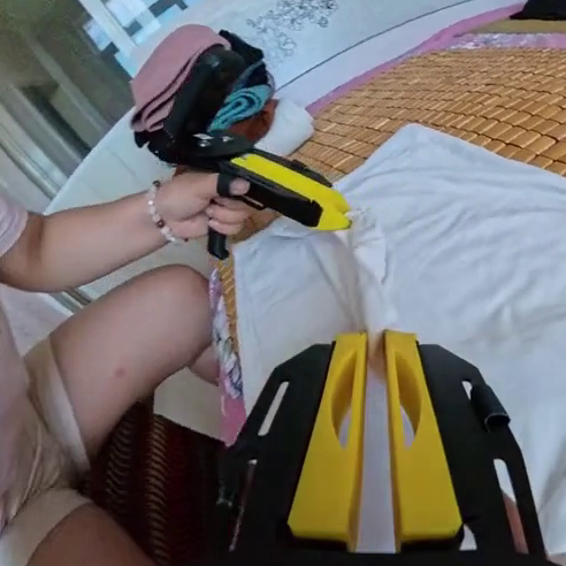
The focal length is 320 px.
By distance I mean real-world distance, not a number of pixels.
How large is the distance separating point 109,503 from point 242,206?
40.4 centimetres

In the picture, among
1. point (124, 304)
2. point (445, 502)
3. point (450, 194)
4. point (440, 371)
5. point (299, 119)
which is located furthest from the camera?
point (299, 119)

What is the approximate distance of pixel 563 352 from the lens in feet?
0.410

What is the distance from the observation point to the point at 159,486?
0.384 metres

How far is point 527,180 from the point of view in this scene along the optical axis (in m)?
0.222

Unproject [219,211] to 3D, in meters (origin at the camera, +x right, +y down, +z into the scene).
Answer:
(-0.063, -0.069, 0.314)

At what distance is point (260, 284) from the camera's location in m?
0.357

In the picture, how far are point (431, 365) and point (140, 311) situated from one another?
0.457 meters

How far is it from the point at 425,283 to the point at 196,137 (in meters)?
0.239

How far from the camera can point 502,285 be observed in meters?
0.177

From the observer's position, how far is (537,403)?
0.119 meters

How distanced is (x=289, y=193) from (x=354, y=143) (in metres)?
0.306

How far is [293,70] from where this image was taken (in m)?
0.922

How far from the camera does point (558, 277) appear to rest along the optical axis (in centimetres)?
15.3

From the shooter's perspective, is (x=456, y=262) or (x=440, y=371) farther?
(x=456, y=262)

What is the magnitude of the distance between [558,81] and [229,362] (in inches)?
23.12

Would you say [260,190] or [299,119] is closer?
[260,190]

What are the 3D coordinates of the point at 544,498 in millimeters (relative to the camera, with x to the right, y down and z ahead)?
(109, 93, 86)

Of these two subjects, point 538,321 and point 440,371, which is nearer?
point 440,371

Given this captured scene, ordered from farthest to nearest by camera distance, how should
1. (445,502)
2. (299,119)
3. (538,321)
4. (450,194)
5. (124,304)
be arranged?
(299,119) > (124,304) > (450,194) > (538,321) > (445,502)

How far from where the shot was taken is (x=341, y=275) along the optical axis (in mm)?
285

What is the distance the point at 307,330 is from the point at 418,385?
184 millimetres

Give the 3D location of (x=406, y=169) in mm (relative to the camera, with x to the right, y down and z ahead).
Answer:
(130, -130, 333)
